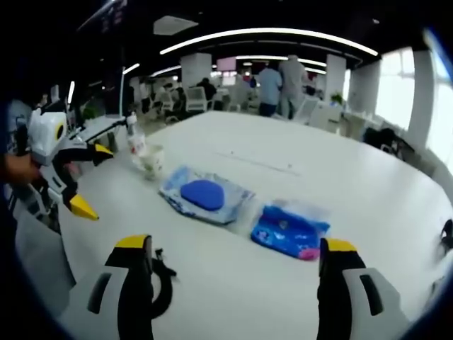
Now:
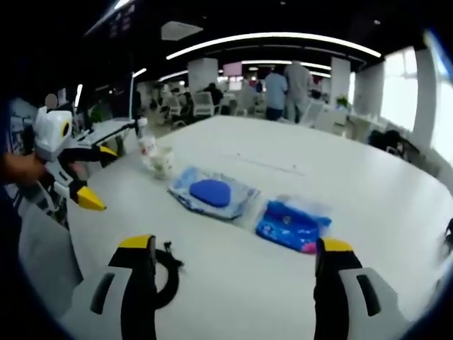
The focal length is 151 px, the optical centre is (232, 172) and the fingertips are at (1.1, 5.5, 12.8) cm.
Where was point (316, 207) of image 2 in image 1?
[313, 212]
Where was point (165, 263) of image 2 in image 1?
[158, 272]
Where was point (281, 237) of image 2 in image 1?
[277, 243]
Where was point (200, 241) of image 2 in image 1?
[193, 248]
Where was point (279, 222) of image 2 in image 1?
[275, 227]
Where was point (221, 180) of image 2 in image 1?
[213, 180]
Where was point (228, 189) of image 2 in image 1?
[221, 191]
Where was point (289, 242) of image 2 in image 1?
[285, 248]
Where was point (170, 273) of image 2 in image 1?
[163, 282]
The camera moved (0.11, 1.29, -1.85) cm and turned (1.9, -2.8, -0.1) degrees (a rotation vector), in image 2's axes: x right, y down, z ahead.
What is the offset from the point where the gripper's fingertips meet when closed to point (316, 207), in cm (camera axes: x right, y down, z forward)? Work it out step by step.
Match in image 1: (313, 212)
Lens distortion: large, but it mostly cancels out here
Without the rotation = (313, 212) rotated by (-1.9, 2.8, 0.1) degrees = (324, 219)
Disparity in y = 219 - 207 = 12 px
Pixels from centre = 219 - 172 = 47 px
Depth = (focal length * move down - pixels from centre * move ahead) / disparity = (151 * 1.29 - 47 * (-1.85)) / 12 = (194.79 - (-86.95)) / 12 = 281.74 / 12 = 23.5 cm
Right of the camera ~ 14.9 cm
Down from the camera ~ 6.4 cm
Offset = (right, down, depth) - fingertips = (14.9, 6.4, 23.5) - (1.1, 5.5, 12.8) = (13.8, 0.9, 10.7) cm
Between the fingers? no
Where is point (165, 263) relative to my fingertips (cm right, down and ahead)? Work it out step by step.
Match in image 1: (158, 272)
Lens distortion: too large to triangulate
Depth ~ 19.7 cm
Right of the camera ~ -11.1 cm
Down from the camera ~ 15.1 cm
Offset = (right, down, depth) - fingertips = (-11.1, 15.1, 19.7) - (1.1, 5.5, 12.8) = (-12.2, 9.6, 6.9) cm
Between the fingers? no
